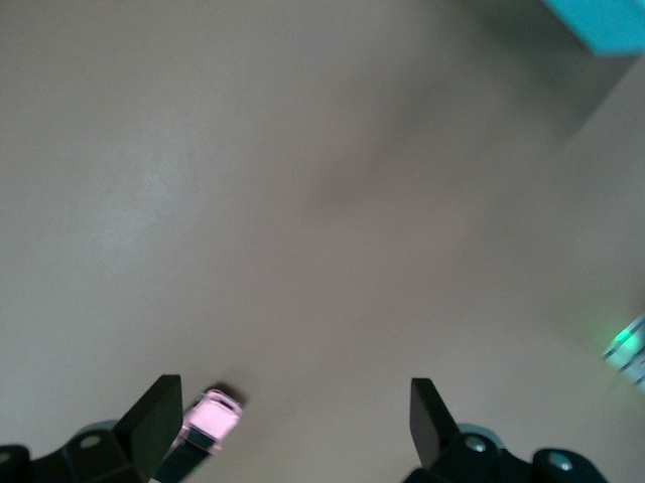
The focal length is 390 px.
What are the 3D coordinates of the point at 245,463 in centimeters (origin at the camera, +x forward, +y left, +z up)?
(53.2, 10.9, -30.3)

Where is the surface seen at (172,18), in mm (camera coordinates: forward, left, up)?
(362, 143, 211)

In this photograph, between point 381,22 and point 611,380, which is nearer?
point 381,22

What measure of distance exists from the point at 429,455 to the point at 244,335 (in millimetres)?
380

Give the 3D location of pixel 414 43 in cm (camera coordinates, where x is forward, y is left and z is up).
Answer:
(38.9, -9.0, 20.0)

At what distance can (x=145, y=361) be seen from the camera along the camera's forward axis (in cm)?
47.0

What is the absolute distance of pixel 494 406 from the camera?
541 mm

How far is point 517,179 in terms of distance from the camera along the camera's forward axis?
442mm

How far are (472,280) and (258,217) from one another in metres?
0.268

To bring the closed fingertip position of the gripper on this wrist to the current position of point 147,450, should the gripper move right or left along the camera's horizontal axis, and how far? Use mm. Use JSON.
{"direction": "left", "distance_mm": 45}

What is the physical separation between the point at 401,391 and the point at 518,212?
0.273 metres

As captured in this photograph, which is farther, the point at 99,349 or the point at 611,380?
the point at 611,380

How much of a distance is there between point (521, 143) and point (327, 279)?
0.266m

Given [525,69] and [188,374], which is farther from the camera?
[188,374]

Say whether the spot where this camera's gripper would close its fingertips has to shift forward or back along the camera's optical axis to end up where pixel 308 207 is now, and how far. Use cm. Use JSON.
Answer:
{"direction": "forward", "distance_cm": 26.6}

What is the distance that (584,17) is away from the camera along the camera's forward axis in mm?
361

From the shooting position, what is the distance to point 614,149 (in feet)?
1.447

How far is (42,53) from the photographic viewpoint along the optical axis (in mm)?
362

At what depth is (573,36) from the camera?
39.9 centimetres

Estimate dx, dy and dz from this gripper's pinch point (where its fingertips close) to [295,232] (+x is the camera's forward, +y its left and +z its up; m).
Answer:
(0.274, 0.022, 0.071)

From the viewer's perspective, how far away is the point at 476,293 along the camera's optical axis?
1.586 feet

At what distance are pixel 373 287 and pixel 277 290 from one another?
114 mm

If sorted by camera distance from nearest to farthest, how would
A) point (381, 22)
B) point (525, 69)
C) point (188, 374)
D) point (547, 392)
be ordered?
1. point (381, 22)
2. point (525, 69)
3. point (188, 374)
4. point (547, 392)

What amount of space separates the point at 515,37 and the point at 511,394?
45.0 centimetres

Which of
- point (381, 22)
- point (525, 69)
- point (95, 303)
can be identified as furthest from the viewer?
point (95, 303)

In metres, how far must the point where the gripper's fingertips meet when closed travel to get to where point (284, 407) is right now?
0.381

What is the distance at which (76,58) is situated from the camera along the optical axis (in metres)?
0.365
